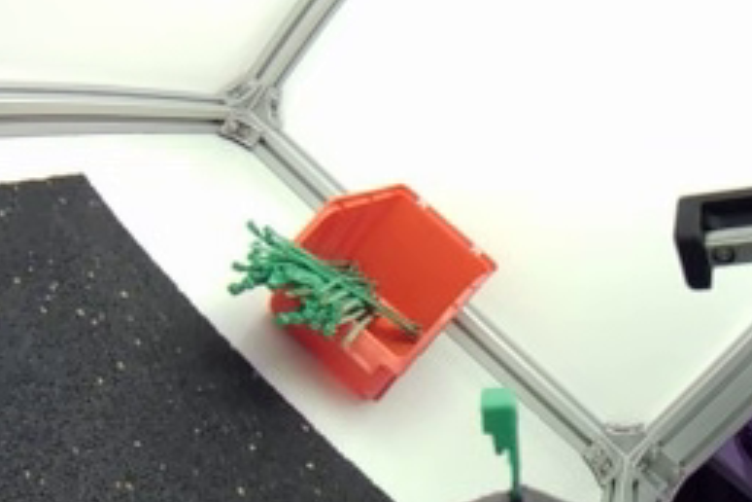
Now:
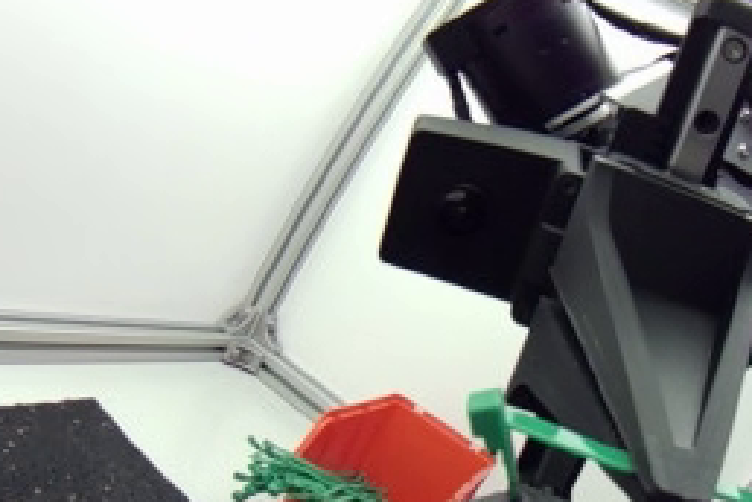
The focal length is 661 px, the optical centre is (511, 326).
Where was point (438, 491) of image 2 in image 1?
[434, 291]
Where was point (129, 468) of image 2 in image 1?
[116, 251]
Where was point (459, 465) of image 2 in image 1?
[458, 264]
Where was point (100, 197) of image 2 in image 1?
out of view
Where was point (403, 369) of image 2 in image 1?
[409, 159]
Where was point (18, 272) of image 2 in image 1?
[11, 40]
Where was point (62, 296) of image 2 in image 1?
[57, 63]
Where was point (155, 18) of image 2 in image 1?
out of view
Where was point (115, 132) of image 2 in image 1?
out of view
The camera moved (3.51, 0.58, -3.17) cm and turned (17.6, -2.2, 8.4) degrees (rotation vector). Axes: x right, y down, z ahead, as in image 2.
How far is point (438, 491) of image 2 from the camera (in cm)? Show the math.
In image 1: (434, 291)
Lens distortion: small
Corrected for the turn = (434, 291) rotated by (-17.6, 2.2, -8.4) degrees = (468, 507)
Parallax in x = 468 - 438 = 30 px
Pixels from centre = 468 - 511 = -43 px
Depth = (focal length * move right - pixels from centre * move ahead) / parallax = (661 * 3.51 - (-43) * (-3.17)) / 30 = (2320.11 - 136.31) / 30 = 2183.8 / 30 = 72.8 cm
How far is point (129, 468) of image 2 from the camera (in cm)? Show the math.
In image 1: (116, 251)
Lens distortion: too large to triangulate
Estimated depth: about 48.8 cm
